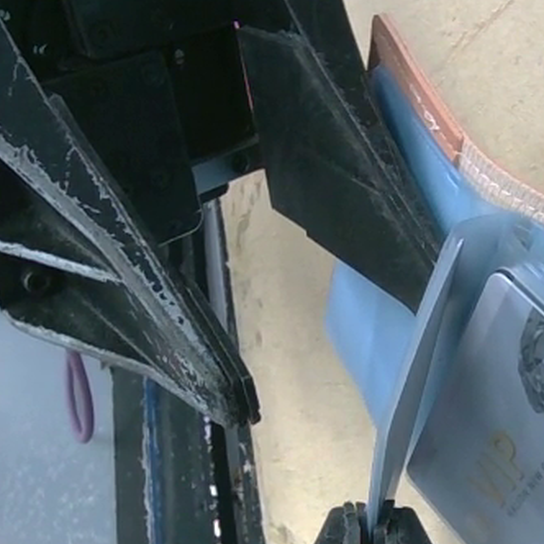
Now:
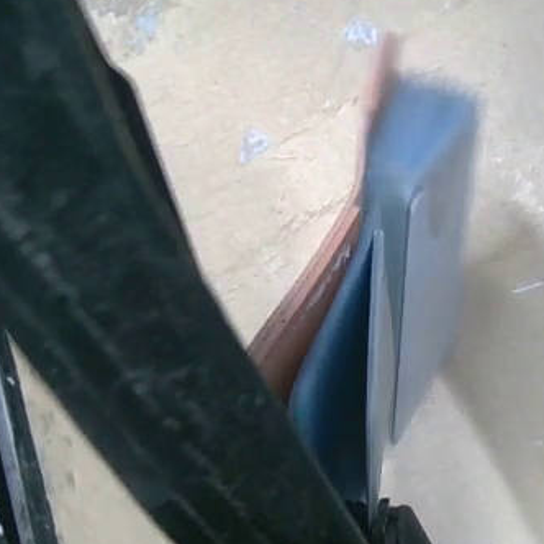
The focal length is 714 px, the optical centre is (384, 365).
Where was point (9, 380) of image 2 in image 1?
[223, 257]
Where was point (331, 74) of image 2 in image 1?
out of view
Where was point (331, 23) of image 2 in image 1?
out of view
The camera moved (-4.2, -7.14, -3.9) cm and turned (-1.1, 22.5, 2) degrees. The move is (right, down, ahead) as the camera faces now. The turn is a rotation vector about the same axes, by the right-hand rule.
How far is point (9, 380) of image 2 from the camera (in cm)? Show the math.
Match in image 1: (223, 257)
Lens distortion: small
Without the rotation = (223, 257) rotated by (1.1, -22.5, -2) degrees = (-126, 233)
Shift in y = 233 - 380 = -147 px
Pixels from centre = 233 - 365 = -132 px
Depth = (focal length * move down - pixels from centre * move ahead) / shift = (714 * (-7.14) - (-132) * (-3.9)) / (-147) = (-5097.96 - 514.8) / (-147) = -5612.76 / (-147) = 38.2 cm
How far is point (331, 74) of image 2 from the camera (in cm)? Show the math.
Match in image 1: out of view, so can't triangulate
Estimated depth ~ 31.2 cm
